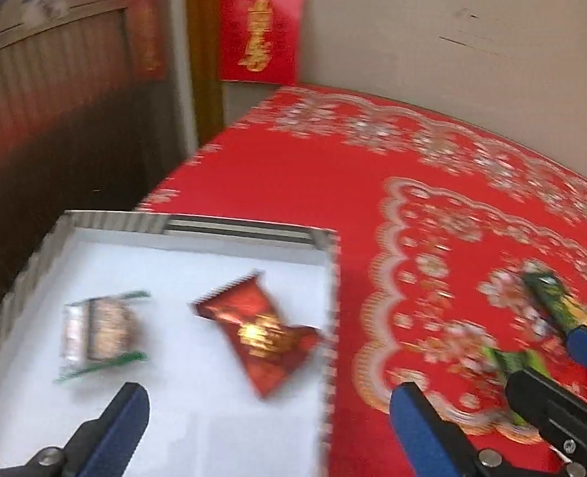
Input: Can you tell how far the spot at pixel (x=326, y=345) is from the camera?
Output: ~17.3 cm.
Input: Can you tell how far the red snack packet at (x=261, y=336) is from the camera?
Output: ~18.3 cm.
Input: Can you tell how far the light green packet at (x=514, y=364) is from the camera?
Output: ~18.2 cm.
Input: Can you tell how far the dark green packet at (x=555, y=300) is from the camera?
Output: ~24.2 cm.
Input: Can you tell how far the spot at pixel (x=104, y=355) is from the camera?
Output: ~16.7 cm.
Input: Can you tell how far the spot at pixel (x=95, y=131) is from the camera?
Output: ~46.5 cm.
